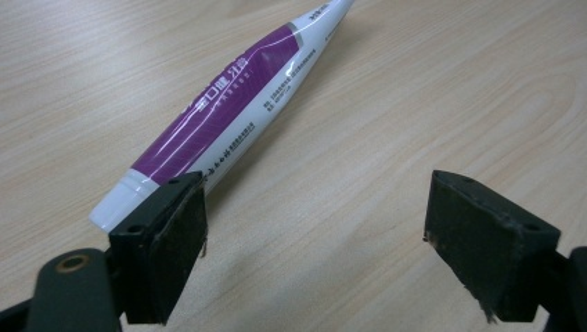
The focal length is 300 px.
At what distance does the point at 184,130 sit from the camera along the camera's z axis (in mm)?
123

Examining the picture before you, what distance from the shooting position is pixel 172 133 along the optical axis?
0.403 feet

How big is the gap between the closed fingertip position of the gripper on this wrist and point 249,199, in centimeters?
3.9

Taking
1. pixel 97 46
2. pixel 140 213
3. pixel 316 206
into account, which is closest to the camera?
pixel 140 213

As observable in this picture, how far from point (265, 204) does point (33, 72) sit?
171mm

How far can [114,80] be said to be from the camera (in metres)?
0.180

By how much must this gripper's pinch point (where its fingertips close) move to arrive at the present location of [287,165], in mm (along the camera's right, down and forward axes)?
(-13, -8, 34)

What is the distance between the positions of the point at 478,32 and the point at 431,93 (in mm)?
78

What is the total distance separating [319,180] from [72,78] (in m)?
0.163

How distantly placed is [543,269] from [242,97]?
0.387ft

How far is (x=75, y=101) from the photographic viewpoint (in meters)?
0.170

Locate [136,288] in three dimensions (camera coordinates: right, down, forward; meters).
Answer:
(-0.033, 0.026, 0.062)

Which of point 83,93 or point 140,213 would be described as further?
point 83,93

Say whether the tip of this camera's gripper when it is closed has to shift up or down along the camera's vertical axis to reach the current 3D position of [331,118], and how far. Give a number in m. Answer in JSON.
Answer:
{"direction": "up", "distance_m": 0.034}

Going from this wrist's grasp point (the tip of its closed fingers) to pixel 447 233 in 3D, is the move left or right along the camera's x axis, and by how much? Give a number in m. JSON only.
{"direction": "right", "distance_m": 0.034}

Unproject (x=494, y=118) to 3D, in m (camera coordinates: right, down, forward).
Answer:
(0.111, -0.027, 0.165)

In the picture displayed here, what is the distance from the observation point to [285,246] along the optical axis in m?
0.126

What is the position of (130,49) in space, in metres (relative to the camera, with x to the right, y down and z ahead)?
(-0.107, -0.077, 0.197)

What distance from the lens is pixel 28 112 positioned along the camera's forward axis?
166 mm

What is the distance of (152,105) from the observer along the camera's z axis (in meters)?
0.169

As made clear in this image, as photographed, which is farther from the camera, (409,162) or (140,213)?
(409,162)

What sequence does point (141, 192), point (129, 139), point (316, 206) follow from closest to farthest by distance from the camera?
point (141, 192) < point (316, 206) < point (129, 139)

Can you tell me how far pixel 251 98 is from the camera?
13.8 cm

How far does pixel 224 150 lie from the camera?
0.128 meters

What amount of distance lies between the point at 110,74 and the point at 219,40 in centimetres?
7.1

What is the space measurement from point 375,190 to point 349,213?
1.8cm
